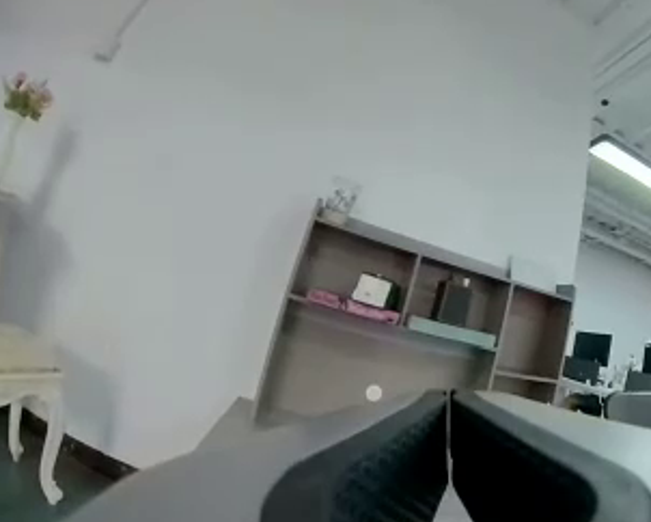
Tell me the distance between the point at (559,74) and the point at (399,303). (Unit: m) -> 1.289
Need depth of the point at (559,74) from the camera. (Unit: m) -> 1.070
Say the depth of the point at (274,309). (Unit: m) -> 0.989
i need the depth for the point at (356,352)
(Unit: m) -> 0.974
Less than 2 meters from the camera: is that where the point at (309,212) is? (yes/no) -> Yes
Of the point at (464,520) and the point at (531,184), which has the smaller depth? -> point at (464,520)
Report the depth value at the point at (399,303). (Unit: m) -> 0.896
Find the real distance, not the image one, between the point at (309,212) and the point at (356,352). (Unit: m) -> 0.444
